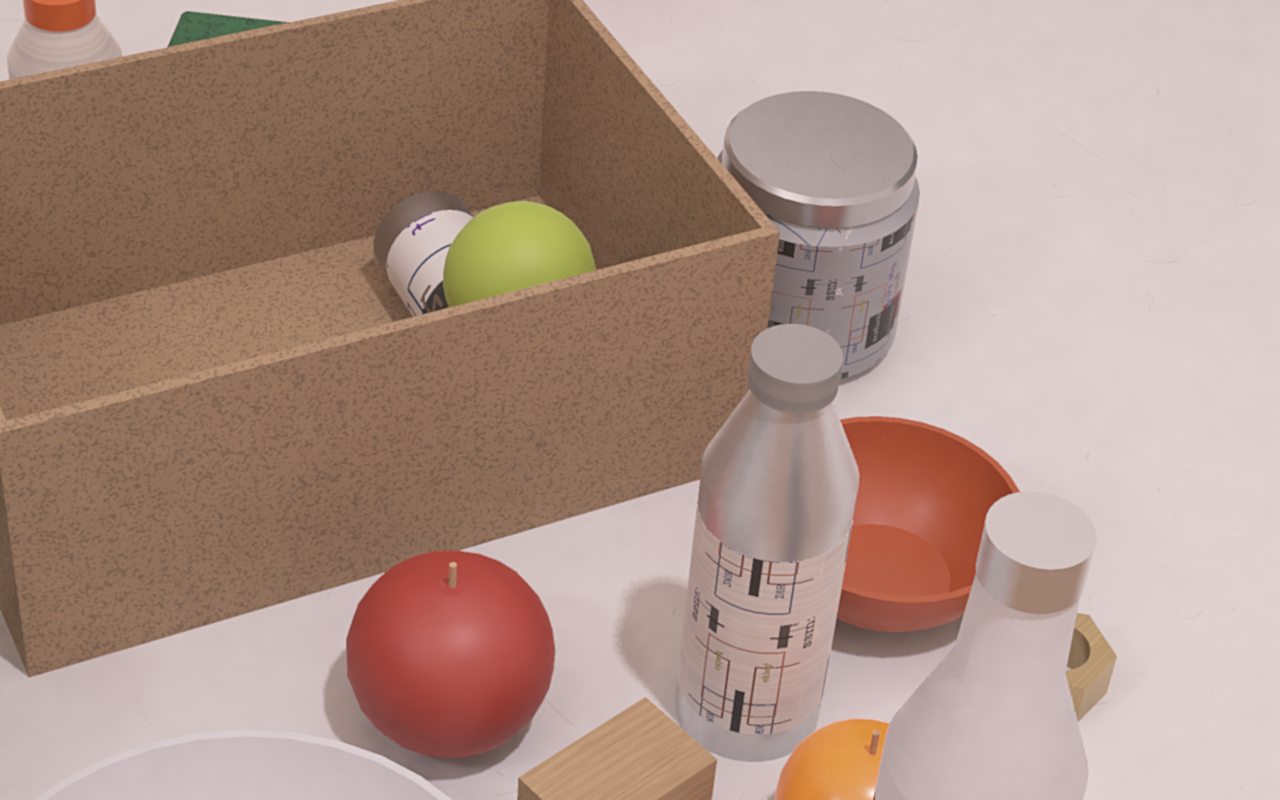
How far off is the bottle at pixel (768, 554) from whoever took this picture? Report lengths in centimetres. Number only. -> 84.2
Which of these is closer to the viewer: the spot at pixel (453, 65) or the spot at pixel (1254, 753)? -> spot at pixel (1254, 753)
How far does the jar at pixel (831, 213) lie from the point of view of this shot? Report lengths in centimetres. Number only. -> 100.9
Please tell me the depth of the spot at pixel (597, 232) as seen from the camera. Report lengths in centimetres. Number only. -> 110.2
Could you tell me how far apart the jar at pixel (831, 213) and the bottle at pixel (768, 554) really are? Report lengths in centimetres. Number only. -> 21.2
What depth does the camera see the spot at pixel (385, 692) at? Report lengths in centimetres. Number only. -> 86.6
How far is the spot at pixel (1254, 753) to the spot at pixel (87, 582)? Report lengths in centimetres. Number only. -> 43.1
